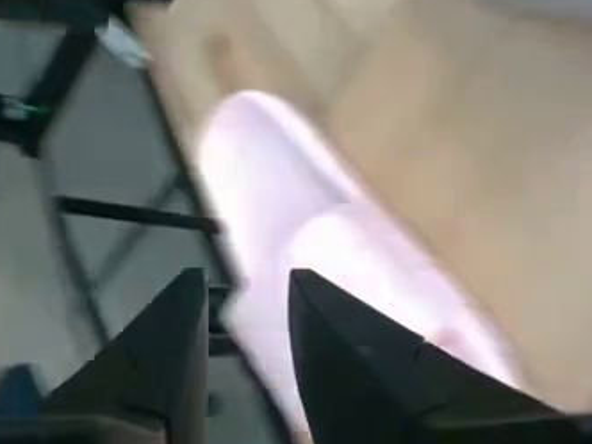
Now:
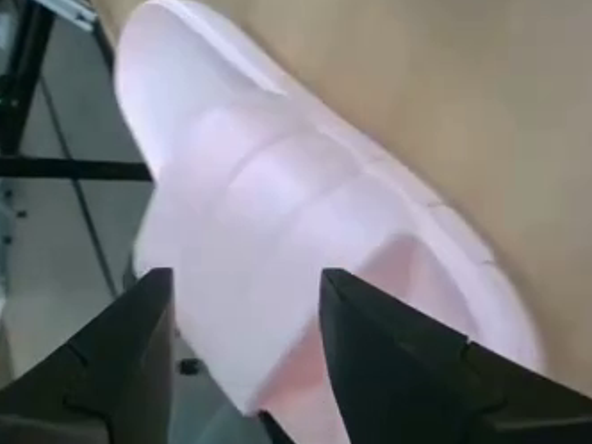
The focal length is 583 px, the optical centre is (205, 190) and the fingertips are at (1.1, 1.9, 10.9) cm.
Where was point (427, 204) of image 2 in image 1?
[464, 303]
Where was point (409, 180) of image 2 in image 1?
[452, 284]
